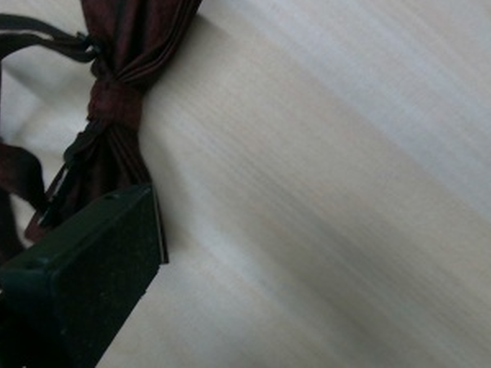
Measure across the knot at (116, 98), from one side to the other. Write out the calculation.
Physical size ≈ 1.4 cm
Edges: (112, 121), (120, 84)
Size in pixels = √((120 - 112)² + (121 - 84)²) = 38 px
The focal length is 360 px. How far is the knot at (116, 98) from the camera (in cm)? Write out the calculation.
Distance from the camera = focal length · physical size / size in pixels = 360 · 1.4 / 38 = 13.3 cm
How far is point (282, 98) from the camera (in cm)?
14.8
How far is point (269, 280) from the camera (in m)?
0.147
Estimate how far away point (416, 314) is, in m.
0.147
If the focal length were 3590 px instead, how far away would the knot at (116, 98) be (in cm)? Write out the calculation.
Distance from the camera = focal length · physical size / size in pixels = 3590 · 1.4 / 38 = 132.3 cm
